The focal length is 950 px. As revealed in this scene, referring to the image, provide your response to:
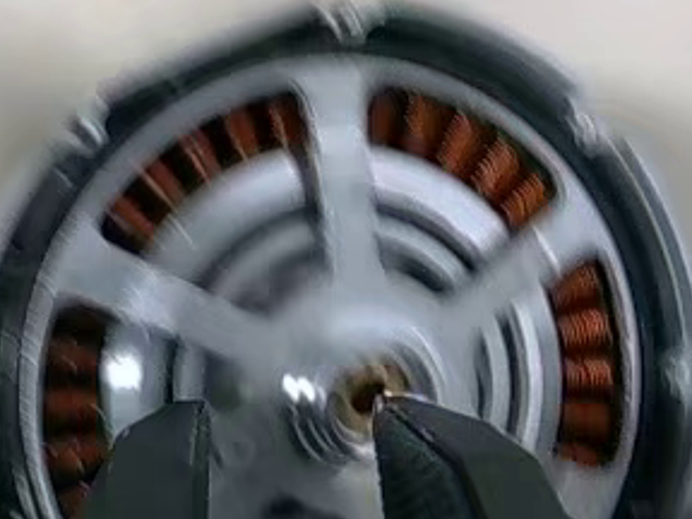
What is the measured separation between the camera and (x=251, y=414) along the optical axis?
11.6 centimetres

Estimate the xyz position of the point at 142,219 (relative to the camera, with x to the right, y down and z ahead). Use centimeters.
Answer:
(-2.5, -0.5, 11.5)

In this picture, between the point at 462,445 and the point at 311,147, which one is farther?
the point at 311,147

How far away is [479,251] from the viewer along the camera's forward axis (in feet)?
0.401

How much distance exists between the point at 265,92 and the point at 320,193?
0.014 meters

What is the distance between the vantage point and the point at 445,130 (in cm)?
12.4

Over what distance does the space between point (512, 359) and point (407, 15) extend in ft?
0.144

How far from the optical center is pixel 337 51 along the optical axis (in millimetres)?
118

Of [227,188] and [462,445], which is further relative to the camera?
[227,188]

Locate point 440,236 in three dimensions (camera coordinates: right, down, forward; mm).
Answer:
(11, -3, 122)

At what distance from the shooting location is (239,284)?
0.119 metres

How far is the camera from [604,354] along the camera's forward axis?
0.122 metres

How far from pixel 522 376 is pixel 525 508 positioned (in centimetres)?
4.7

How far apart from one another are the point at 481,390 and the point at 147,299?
43mm

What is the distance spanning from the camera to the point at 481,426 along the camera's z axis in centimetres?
9.0

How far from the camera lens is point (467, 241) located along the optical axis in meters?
0.122

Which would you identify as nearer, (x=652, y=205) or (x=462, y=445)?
(x=462, y=445)

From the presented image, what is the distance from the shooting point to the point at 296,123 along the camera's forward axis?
0.119 m

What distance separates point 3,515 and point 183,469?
4.9cm

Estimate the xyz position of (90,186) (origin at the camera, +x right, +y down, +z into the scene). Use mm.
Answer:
(-31, -9, 113)

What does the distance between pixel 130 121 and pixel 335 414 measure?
0.044 m
